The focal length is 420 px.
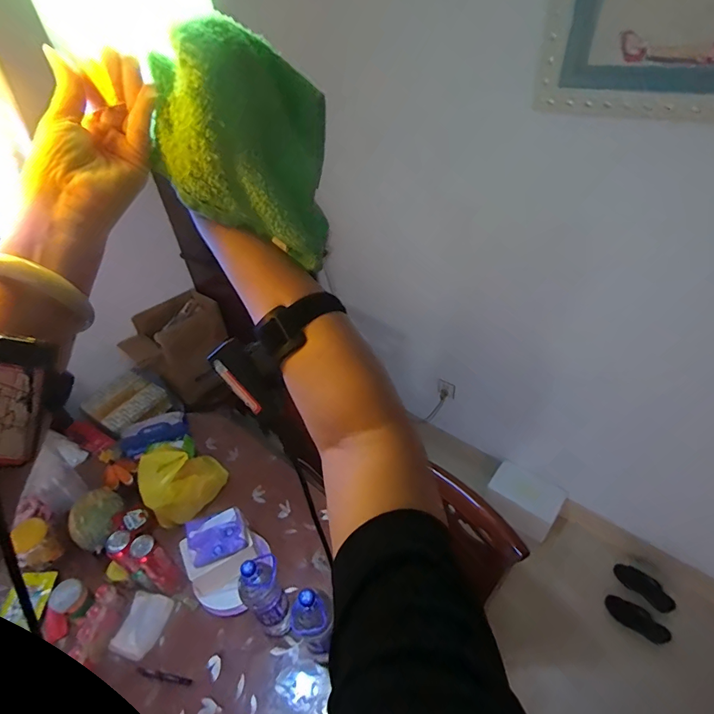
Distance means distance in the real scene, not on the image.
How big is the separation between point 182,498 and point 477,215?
146.9 cm

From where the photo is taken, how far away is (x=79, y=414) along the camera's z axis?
166.6 centimetres

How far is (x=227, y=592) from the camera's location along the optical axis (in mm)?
1064

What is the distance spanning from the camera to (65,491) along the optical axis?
1218 millimetres

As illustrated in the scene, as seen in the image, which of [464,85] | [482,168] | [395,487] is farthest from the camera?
[482,168]

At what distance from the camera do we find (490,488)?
191.4cm

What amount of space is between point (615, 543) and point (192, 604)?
167.7cm

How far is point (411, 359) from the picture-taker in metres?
2.034

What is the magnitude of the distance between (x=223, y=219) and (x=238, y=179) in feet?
0.116

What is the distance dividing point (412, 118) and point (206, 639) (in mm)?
1732

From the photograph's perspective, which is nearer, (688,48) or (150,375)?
(688,48)

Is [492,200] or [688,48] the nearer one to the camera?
[688,48]

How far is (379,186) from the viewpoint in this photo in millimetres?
1743

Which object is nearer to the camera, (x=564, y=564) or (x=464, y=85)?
(x=464, y=85)

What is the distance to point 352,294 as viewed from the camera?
6.605ft

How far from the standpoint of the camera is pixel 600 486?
177.7cm

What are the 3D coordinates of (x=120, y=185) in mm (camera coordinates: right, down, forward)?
(-162, -118, 285)

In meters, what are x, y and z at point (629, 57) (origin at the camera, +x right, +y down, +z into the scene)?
(0.583, -0.642, 0.890)

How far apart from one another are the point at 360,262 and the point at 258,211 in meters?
1.661

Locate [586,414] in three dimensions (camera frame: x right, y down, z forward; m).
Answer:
(0.974, 0.243, 1.763)

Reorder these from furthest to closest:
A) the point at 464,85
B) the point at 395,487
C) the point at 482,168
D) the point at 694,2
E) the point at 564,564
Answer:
the point at 564,564
the point at 482,168
the point at 464,85
the point at 694,2
the point at 395,487

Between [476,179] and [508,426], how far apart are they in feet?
3.473

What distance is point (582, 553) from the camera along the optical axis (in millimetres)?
1747
